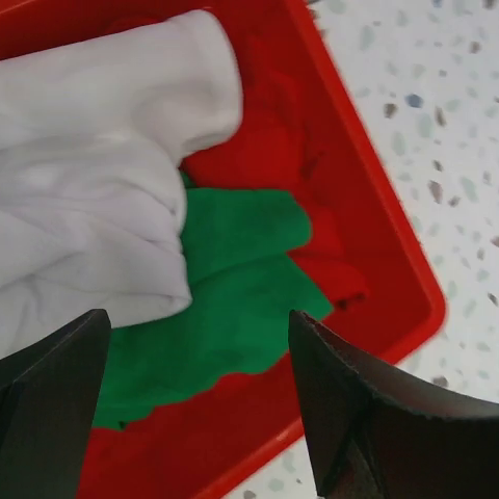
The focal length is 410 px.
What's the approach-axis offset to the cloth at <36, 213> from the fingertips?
~2.1 inches
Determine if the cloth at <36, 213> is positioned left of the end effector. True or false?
true
